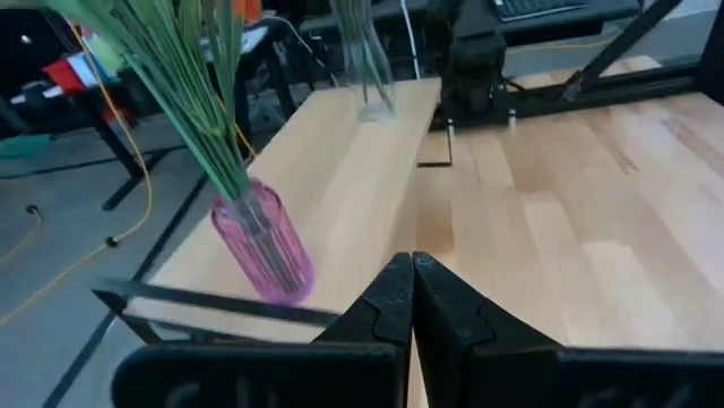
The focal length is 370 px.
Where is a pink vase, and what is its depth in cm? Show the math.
Position in the image: (252, 222)
Endpoints: (238, 261), (294, 230)
Apparent size = √((294 − 238)² + (261 − 230)²) = 64 px
Actual size ≈ 4.3 cm
Distance = focal length × actual size / apparent size = 370 × 4.3 / 64 = 24.9 cm
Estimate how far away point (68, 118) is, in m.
3.581
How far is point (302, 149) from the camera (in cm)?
43.3
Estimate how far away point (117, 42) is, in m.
0.211
